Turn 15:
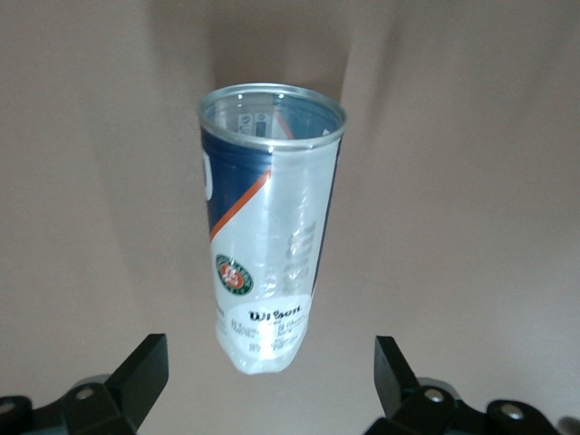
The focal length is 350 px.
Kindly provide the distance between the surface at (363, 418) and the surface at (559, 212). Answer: About 15.1 inches.
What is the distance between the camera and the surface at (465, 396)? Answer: It's about 18.7 inches away.
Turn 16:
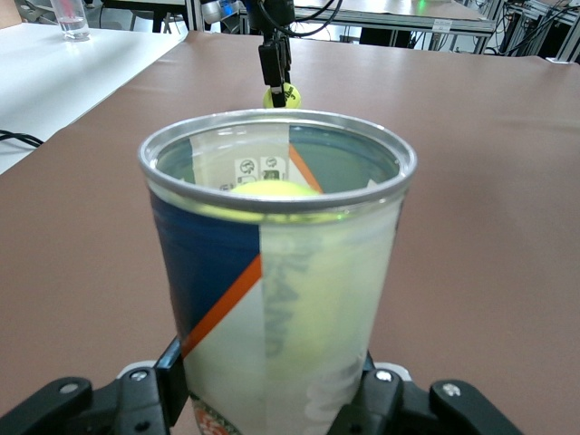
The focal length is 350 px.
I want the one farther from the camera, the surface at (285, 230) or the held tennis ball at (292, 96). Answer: The held tennis ball at (292, 96) is further.
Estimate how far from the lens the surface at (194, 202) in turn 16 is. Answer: Roughly 3.1 inches.
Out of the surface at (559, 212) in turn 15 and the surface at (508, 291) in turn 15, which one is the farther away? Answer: The surface at (508, 291) in turn 15 is further away.
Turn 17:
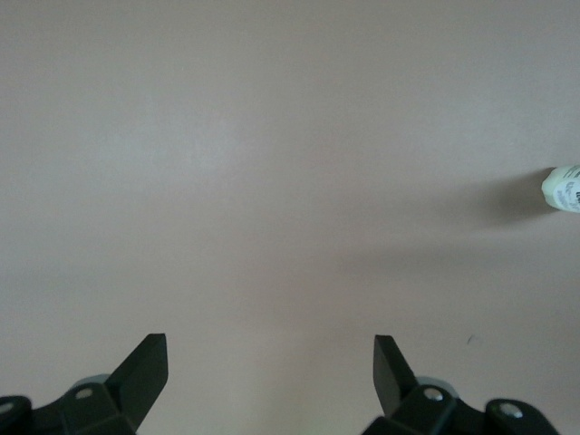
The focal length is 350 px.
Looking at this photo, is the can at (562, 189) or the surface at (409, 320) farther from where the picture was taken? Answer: The surface at (409, 320) is farther.
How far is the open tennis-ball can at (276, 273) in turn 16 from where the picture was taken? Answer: 3.3 inches.
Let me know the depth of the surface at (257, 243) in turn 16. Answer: About 3.1 inches.
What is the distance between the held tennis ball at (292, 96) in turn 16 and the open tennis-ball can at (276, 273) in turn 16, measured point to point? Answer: I'd say 22.2 inches.
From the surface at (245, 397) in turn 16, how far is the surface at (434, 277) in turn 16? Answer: It's about 11.9 inches.
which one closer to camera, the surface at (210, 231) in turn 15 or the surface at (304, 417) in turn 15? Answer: The surface at (210, 231) in turn 15 is closer.
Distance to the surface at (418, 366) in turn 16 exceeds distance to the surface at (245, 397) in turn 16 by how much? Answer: 7.0 inches behind.
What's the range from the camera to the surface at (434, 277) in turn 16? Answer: The surface at (434, 277) in turn 16 sits about 14.3 inches away.
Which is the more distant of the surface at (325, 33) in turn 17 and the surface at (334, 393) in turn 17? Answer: Farther: the surface at (334, 393) in turn 17
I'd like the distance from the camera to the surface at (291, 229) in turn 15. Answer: About 7.2 inches from the camera.
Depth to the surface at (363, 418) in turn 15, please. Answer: Roughly 19.8 inches from the viewpoint.
